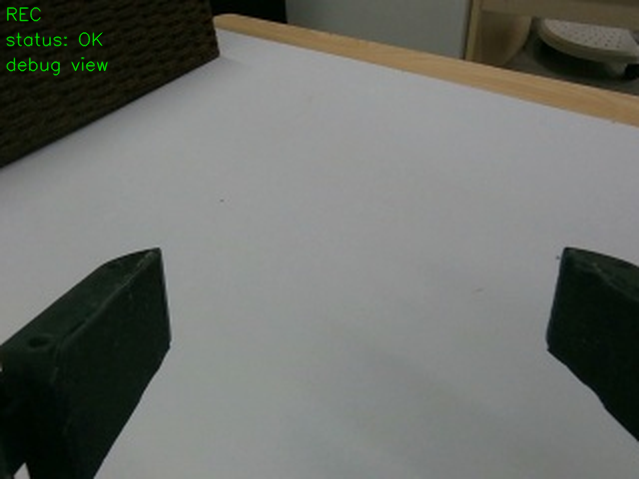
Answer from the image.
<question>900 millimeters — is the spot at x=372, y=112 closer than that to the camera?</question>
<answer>yes</answer>
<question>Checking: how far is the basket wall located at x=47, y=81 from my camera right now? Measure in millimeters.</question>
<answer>389</answer>
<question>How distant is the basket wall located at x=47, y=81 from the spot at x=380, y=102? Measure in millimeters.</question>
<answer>305</answer>
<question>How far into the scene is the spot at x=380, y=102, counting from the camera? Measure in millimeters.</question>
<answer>409</answer>
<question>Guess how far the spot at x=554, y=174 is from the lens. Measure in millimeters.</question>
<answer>313</answer>
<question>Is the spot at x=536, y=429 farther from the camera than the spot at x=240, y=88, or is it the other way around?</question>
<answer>spot at x=240, y=88</answer>
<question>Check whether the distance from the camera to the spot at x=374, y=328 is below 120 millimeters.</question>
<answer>no</answer>
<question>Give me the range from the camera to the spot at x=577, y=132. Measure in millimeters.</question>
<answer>346</answer>
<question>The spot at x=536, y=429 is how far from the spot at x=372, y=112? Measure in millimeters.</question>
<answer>293</answer>
